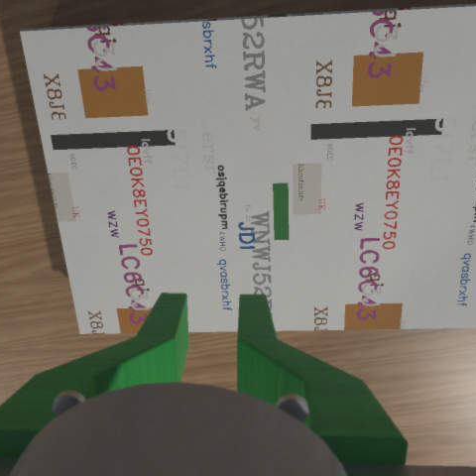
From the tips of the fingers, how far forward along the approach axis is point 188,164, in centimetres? 9.7 centimetres
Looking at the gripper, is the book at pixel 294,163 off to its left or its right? right
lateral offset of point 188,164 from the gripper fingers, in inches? 0.7 inches left
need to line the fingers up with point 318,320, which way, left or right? right
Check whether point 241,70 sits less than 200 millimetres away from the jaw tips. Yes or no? yes
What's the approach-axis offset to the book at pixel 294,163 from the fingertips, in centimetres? 9.6 centimetres
